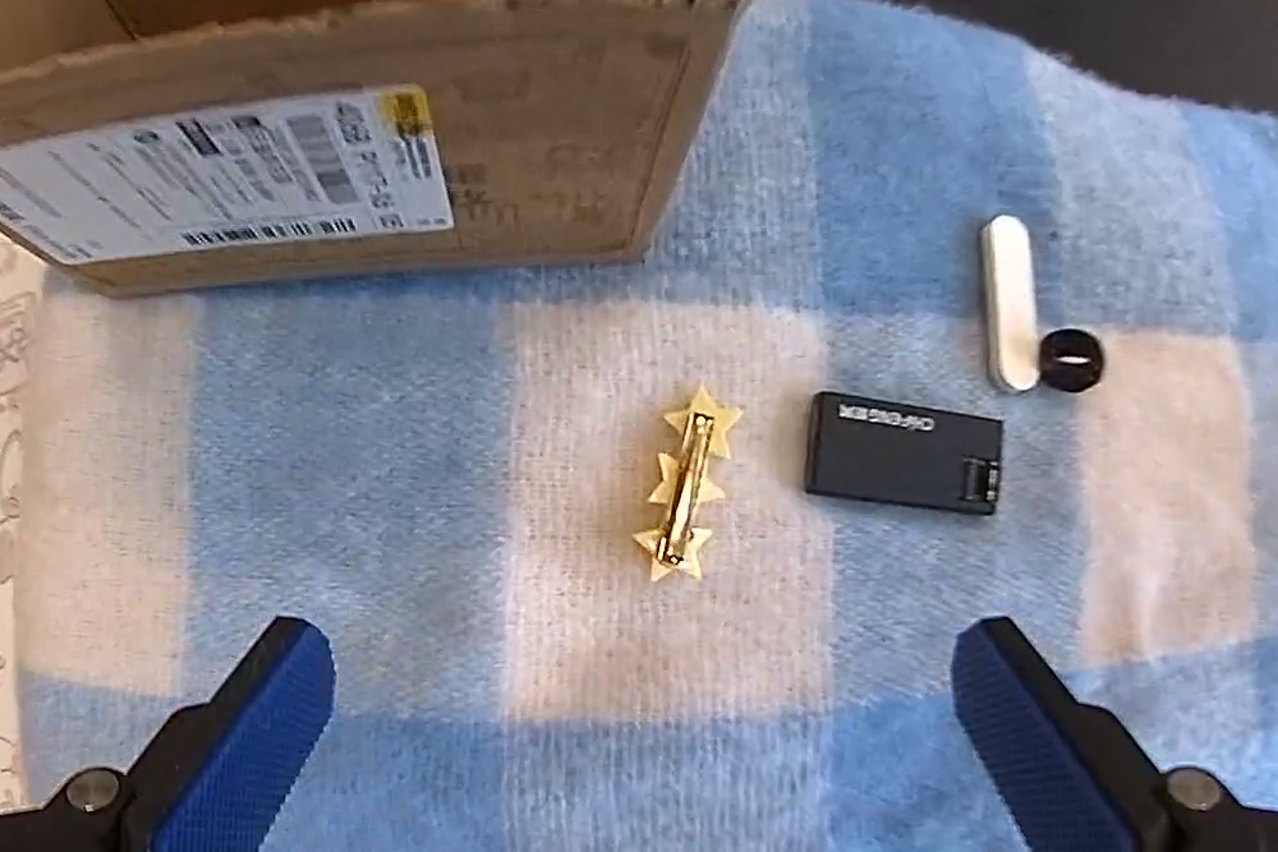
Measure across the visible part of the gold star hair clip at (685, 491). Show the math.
Actual size ≈ 5.6 cm
Edges: (663, 578), (710, 393)
Size in the image = sqrt((710 - 663)^2 + (578 - 393)^2) = 191 px
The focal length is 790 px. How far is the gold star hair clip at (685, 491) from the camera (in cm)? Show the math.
Distance = focal length * actual size / size in the image = 790 * 5.6 / 191 = 23.2 cm
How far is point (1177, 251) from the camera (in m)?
0.261
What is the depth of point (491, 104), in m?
0.144
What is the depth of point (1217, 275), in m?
0.264
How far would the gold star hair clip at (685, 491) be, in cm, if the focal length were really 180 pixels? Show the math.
Distance = focal length * actual size / size in the image = 180 * 5.6 / 191 = 5.3 cm
